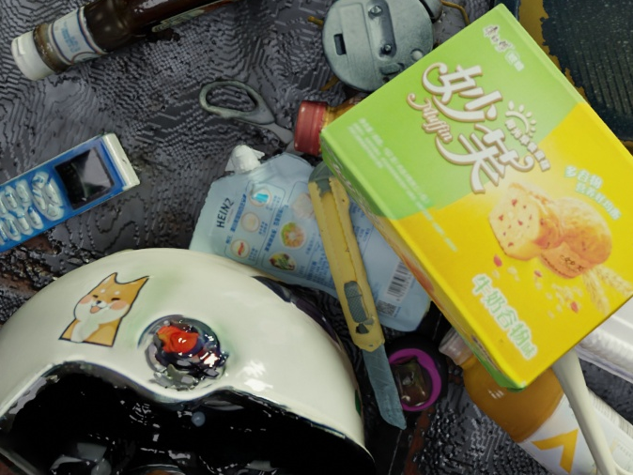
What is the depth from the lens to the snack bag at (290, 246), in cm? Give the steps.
Edges: (201, 209), (430, 301)
Actual span across the line of sight ≈ 19.0 cm
Span in pixels = sqrt((430 - 201)^2 + (301 - 209)^2) = 247 px
Focal length ≈ 860 px
Depth = focal length * actual span / span in pixels = 860 * 19.0 / 247 = 66.2 cm
